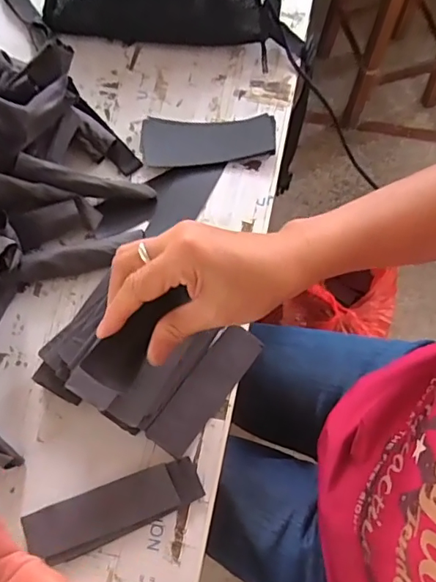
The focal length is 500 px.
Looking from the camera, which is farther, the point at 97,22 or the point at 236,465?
the point at 97,22

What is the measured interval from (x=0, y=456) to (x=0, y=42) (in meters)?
0.524

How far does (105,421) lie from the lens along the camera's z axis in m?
0.500

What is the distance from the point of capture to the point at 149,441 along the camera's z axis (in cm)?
48.1

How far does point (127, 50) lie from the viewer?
2.247 feet

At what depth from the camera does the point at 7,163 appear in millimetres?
552

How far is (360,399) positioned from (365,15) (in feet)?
4.093

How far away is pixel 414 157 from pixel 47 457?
136.2cm

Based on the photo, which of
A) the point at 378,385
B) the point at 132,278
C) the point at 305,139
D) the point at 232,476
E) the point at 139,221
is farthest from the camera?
the point at 305,139

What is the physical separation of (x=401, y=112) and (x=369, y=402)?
4.626ft

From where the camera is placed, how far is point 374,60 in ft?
5.169

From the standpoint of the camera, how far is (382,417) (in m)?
0.432

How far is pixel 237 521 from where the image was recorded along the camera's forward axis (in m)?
0.510

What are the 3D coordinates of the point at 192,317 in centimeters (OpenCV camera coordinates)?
(-1.7, 2.1, 33.6)

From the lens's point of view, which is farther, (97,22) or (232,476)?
(97,22)

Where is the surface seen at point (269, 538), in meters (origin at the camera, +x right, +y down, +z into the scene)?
(0.055, 0.268, 0.494)

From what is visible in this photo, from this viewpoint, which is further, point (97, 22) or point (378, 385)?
point (97, 22)

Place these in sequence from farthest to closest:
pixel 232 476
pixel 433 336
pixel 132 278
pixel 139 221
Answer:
1. pixel 433 336
2. pixel 139 221
3. pixel 232 476
4. pixel 132 278

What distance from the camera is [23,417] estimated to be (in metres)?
0.508

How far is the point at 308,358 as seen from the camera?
0.600m

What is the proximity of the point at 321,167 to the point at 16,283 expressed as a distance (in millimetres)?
1167

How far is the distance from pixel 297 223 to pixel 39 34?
0.493 metres

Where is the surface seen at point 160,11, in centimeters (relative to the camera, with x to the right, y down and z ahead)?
(-7.1, -33.7, 69.6)
